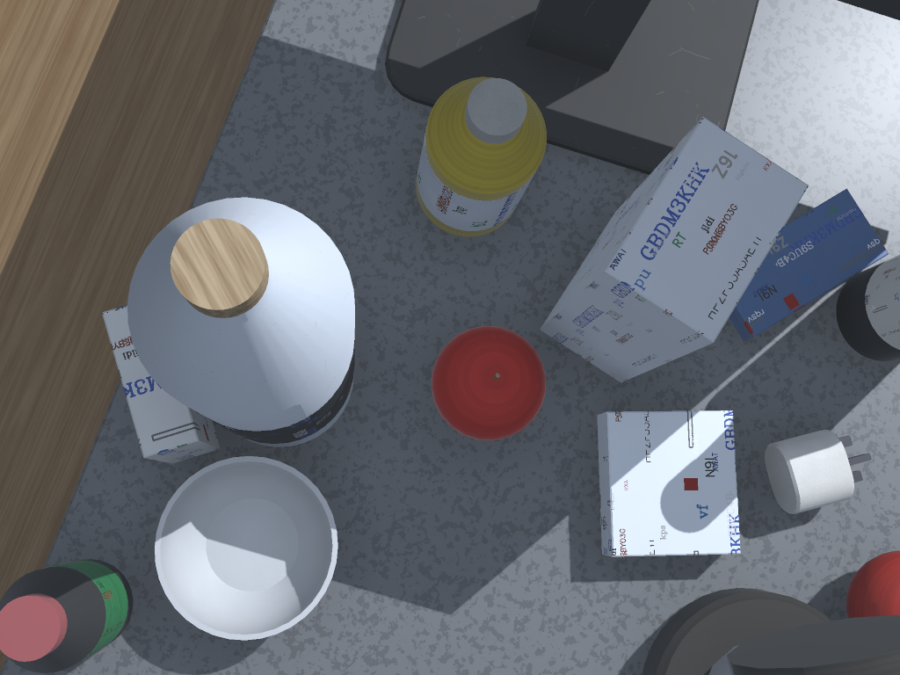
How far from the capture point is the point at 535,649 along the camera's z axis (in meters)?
0.65

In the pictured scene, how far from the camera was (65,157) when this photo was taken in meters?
1.04

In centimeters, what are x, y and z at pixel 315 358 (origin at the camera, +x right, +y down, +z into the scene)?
(-5.1, 0.8, 41.3)

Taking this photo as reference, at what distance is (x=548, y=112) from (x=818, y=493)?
28.2 centimetres

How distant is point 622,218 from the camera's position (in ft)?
1.96

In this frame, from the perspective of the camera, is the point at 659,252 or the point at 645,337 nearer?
the point at 659,252

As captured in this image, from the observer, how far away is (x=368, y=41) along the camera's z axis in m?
0.69

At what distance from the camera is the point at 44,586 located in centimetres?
53.5

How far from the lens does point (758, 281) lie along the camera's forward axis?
670mm

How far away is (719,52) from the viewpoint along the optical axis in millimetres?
701

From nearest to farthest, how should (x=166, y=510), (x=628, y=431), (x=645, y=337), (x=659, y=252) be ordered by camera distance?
(x=659, y=252) → (x=645, y=337) → (x=166, y=510) → (x=628, y=431)

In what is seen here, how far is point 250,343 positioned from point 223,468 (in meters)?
0.25

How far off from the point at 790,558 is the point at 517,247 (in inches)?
9.98

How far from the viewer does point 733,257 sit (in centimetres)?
50.6

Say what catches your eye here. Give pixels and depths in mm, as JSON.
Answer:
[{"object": "box", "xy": [808, 263], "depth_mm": 674}]

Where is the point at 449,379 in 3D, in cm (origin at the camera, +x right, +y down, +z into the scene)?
(0.0, 2.3, 61.2)

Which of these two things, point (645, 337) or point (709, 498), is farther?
point (709, 498)

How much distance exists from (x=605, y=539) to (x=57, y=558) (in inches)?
12.55
